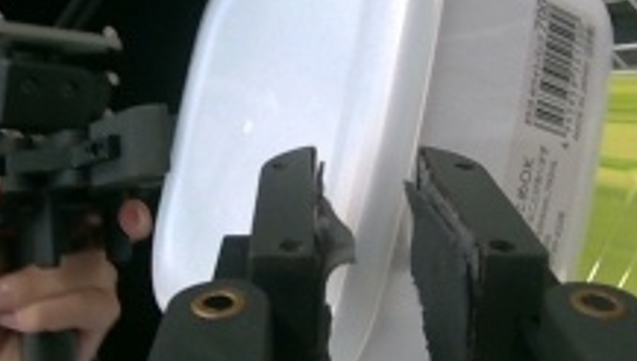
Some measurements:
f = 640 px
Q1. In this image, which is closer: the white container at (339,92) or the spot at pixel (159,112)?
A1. The white container at (339,92)

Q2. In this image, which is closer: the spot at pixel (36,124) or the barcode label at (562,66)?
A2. The barcode label at (562,66)

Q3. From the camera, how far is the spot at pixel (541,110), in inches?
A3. Approximately 5 in

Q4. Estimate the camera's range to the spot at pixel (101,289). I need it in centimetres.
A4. Approximately 28 cm

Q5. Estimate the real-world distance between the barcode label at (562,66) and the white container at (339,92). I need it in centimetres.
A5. Approximately 5 cm

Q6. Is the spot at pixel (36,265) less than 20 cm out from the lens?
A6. No

